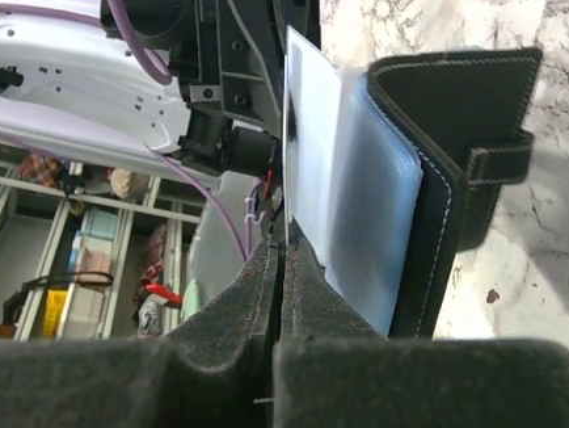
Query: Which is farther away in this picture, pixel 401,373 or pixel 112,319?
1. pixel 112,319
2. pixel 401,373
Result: 1
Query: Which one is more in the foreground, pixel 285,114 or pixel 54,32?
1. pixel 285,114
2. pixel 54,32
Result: 1
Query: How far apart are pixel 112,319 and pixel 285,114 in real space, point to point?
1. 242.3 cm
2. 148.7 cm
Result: 1
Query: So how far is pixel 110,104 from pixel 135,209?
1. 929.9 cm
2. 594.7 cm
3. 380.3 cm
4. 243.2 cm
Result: 4
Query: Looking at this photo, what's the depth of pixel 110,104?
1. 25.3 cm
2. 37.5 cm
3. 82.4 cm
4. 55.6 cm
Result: 4
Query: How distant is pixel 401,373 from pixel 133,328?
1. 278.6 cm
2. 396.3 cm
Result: 1
